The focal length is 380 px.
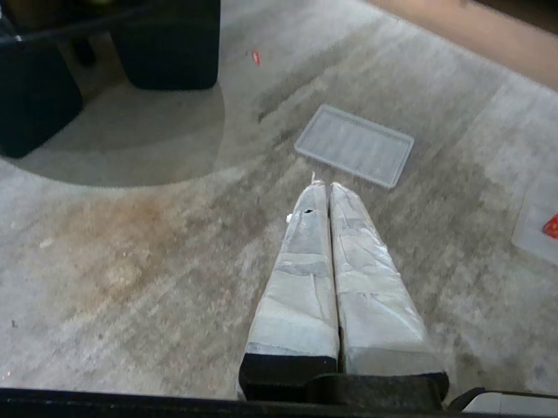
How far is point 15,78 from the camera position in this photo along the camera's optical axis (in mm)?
817

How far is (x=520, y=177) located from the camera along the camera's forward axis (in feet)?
3.086

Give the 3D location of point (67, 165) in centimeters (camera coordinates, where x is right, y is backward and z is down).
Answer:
(-51.7, -93.6, -10.6)

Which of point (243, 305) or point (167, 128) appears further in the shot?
point (167, 128)

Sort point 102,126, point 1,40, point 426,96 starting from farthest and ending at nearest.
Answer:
point 426,96, point 102,126, point 1,40

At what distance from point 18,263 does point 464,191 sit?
1.017 metres

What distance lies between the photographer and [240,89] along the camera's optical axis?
1.104m

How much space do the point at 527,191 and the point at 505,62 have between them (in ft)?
1.824

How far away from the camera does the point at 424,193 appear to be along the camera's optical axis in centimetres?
90.4

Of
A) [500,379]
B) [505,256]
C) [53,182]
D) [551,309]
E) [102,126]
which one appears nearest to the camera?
[500,379]

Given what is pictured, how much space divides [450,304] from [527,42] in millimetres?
1081

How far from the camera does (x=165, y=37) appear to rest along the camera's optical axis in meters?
0.942

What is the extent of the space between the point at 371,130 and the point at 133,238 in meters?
0.657

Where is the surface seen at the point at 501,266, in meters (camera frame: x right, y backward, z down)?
(0.486, -0.799, 0.127)

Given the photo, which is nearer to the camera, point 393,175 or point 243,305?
point 243,305

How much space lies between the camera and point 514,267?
800 mm

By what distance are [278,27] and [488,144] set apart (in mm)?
778

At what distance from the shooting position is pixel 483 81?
1.154 meters

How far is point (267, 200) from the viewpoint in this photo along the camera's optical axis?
888mm

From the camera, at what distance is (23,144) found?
0.925 m

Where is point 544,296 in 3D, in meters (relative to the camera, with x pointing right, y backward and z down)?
(0.559, -0.762, 0.185)

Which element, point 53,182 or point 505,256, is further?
point 53,182

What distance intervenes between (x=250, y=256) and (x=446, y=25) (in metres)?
1.141
